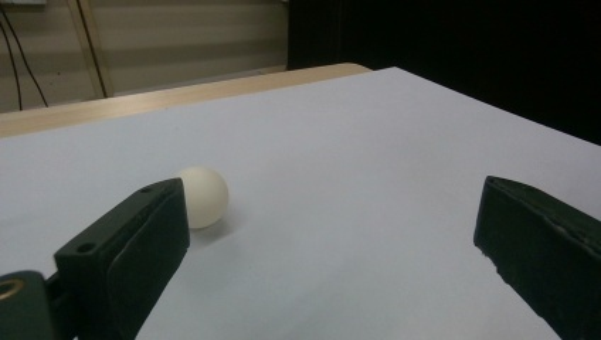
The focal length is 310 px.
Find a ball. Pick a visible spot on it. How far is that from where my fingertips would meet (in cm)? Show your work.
Where the fingertips would meet: pixel (326, 190), depth ≈ 11.4 cm
Ball: pixel (203, 196), depth ≈ 18.7 cm
Ahead = object depth - fingertip depth = 18.7 - 11.4 = 7.3 cm
Right of the fingertips ≈ -6.9 cm
Down from the fingertips ≈ 0.8 cm
Straight-line distance = sqrt(ahead^2 + right^2 + down^2) = sqrt(7.3^2 + (-6.9)^2 + 0.8^2) = 10.1 cm
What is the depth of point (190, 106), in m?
0.339
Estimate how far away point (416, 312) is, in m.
0.172
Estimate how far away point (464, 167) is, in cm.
30.0
